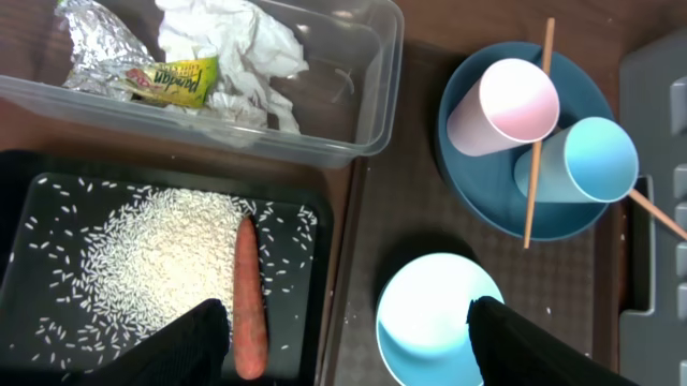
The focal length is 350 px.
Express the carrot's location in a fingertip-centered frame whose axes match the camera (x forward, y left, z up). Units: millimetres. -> 188, 78, -75
